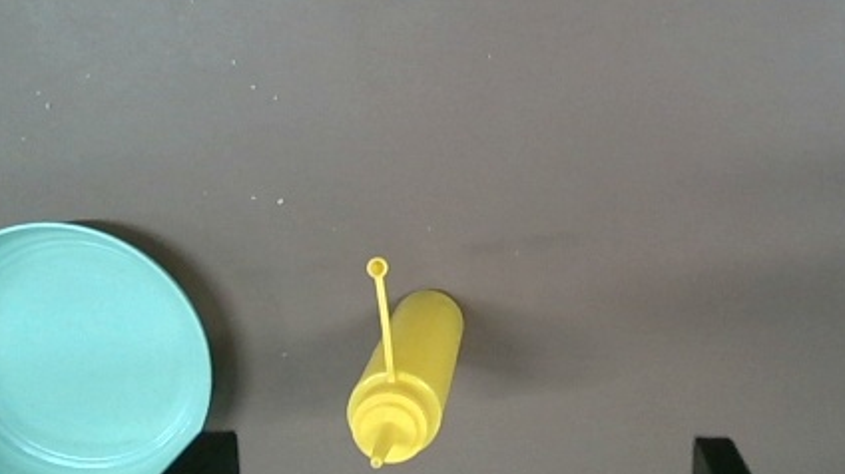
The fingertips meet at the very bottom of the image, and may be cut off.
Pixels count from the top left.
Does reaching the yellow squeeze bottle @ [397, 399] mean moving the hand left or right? left
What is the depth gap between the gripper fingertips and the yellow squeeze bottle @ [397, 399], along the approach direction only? 20.4 cm more.
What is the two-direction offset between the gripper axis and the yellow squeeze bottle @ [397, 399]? It's 4.9 cm left and 7.5 cm down in the gripper's frame.
